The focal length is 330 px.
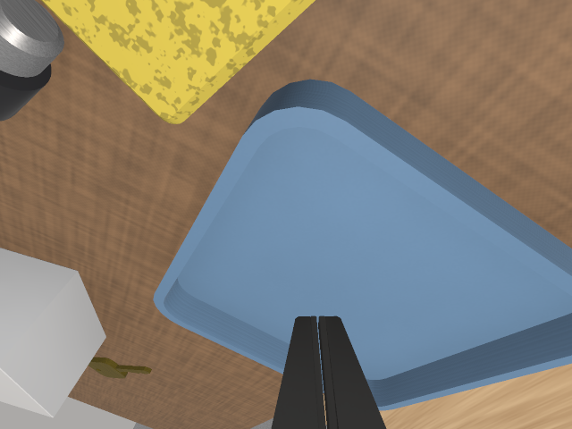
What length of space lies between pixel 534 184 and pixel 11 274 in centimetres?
20.9

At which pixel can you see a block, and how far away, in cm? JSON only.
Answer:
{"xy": [43, 332], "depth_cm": 15.0}

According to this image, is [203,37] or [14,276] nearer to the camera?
[203,37]

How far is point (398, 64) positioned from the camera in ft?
0.236

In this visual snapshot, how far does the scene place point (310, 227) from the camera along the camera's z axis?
0.106 metres

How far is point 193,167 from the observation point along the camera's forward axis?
0.103 m

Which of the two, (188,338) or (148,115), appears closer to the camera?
(148,115)

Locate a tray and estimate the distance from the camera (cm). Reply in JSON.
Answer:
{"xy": [369, 255], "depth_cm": 10.8}

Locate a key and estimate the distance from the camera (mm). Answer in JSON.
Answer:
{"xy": [115, 368], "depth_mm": 242}

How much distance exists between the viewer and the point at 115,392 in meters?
0.299

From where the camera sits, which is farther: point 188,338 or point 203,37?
point 188,338

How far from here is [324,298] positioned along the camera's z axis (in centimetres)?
12.9

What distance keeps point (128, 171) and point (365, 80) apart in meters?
0.081

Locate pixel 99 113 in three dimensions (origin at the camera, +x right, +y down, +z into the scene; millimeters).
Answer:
(-55, -30, 97)

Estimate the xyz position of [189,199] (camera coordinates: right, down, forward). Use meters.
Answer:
(-0.033, -0.005, 0.113)

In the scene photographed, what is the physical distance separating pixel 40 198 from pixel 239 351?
0.104m

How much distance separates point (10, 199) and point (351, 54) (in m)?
0.146

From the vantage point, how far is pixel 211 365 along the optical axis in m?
0.208

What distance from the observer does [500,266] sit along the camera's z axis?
100 millimetres

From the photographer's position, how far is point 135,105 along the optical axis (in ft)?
0.305
